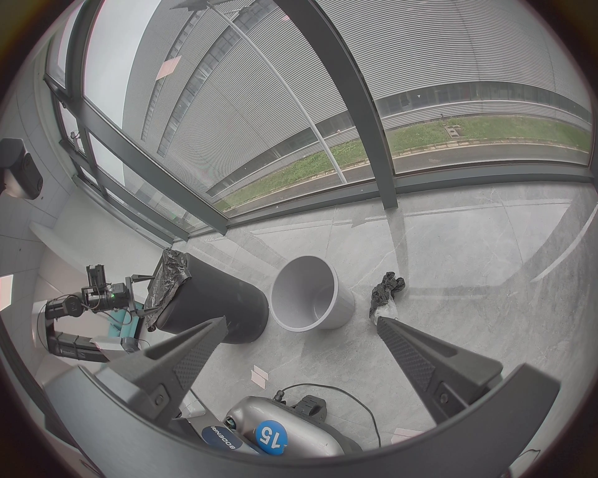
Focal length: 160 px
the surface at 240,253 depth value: 1185 millimeters
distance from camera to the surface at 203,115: 611 millimeters
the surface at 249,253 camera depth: 1115 millimeters
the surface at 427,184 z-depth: 560 millimeters
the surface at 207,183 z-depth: 1109 millimeters
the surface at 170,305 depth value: 421 millimeters
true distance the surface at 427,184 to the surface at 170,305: 1086 millimeters
